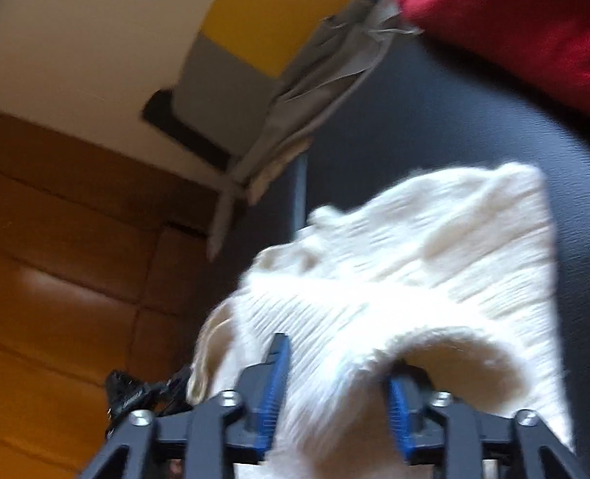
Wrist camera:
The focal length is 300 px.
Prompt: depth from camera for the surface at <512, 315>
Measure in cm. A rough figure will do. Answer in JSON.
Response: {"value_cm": 10}

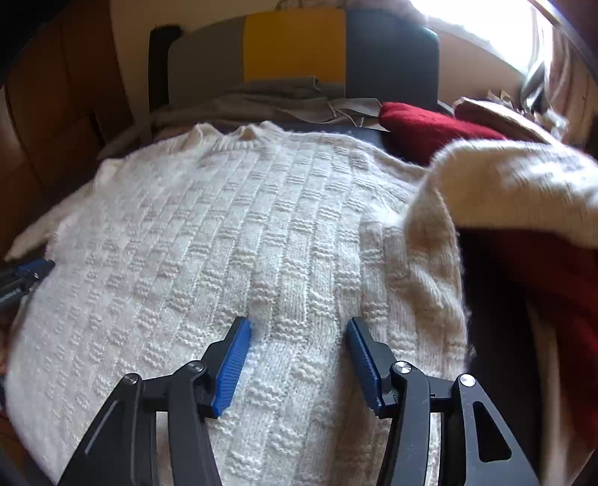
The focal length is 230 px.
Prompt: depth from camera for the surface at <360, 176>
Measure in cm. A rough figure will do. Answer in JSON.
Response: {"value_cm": 19}

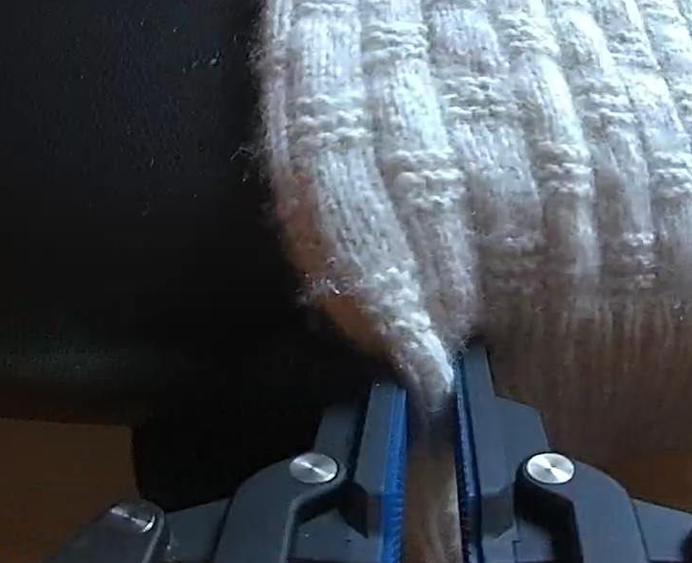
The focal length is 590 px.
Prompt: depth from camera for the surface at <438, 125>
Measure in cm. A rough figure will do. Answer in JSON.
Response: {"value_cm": 12}

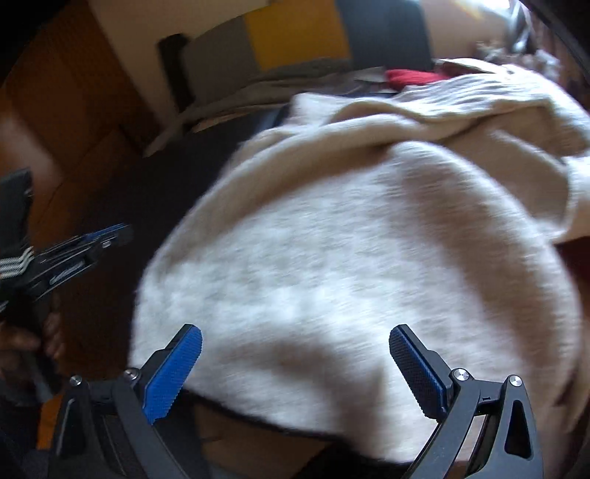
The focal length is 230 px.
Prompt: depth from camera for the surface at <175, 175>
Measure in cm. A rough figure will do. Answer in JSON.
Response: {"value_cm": 37}

